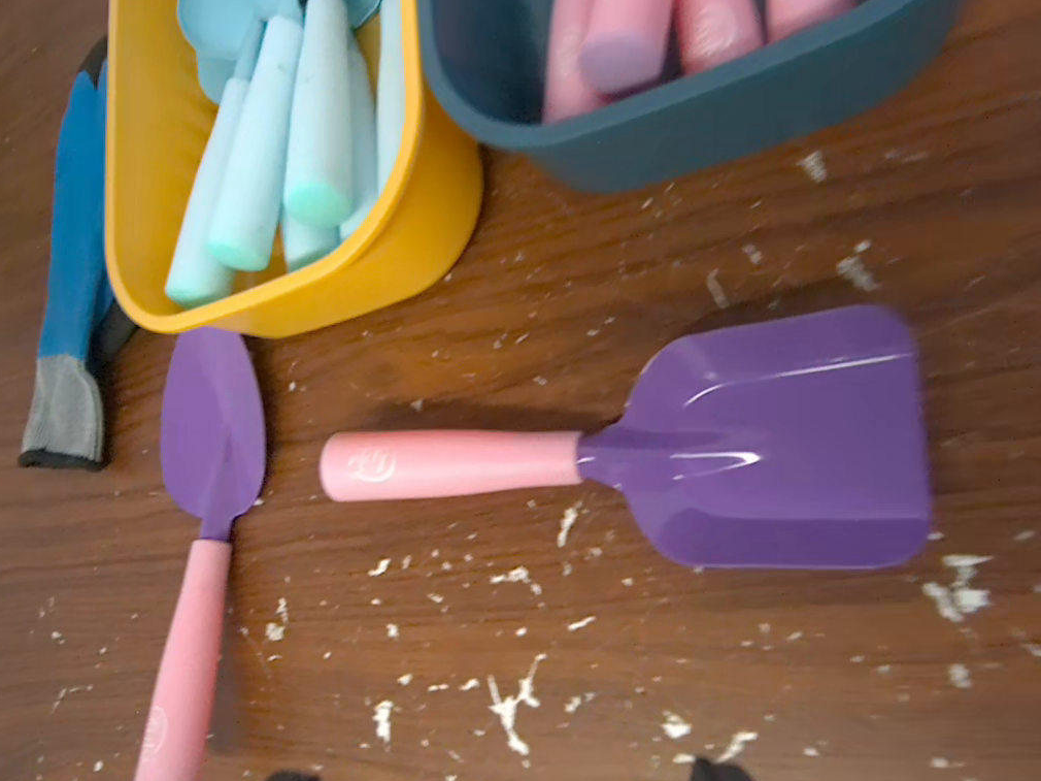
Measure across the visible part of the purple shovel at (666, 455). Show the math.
True size ≈ 20.0 cm
Endpoints: (324, 489), (923, 431)
Apparent size = √((923 - 324)² + (489 - 431)²) = 602 px
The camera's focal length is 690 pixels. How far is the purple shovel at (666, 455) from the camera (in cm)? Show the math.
Depth = focal length × true size / apparent size = 690 × 20.0 / 602 = 22.9 cm
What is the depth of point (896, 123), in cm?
21.4
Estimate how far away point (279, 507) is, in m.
0.325
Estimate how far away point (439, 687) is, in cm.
27.0
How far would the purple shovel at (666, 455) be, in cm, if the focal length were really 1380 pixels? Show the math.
Depth = focal length × true size / apparent size = 1380 × 20.0 / 602 = 45.8 cm
